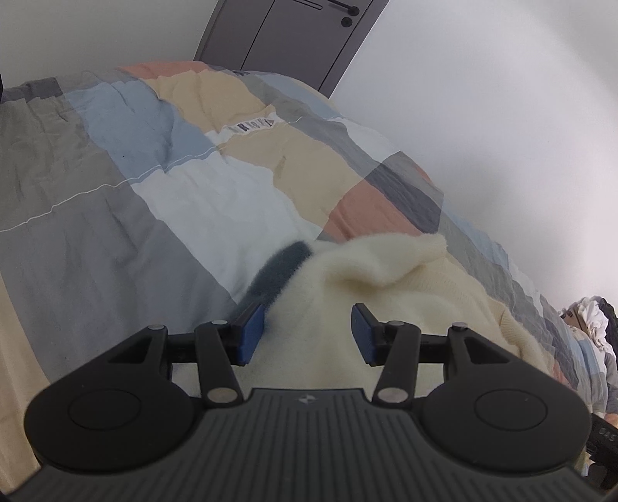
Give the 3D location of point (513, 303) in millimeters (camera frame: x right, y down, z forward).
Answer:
(430, 125, 487)

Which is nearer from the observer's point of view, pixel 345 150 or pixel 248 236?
pixel 248 236

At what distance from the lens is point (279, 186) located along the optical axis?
14.00 inches

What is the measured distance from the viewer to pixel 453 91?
0.939 m

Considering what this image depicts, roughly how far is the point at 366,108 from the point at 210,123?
96.4cm

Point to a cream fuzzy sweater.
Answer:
(406,285)

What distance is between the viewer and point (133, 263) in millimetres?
194

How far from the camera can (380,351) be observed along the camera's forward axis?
0.102 metres

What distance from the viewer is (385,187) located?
53.1 cm

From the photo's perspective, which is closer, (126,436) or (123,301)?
(126,436)

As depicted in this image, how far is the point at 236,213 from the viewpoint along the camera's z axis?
0.949 feet

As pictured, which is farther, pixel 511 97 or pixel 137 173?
pixel 511 97

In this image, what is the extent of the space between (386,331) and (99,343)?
17.2cm

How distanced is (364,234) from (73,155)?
14.64 inches

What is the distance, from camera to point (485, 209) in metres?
1.068

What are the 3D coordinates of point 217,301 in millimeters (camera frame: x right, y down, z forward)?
(-71, 45, 214)

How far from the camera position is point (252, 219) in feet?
0.963

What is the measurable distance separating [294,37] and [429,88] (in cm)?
70.4
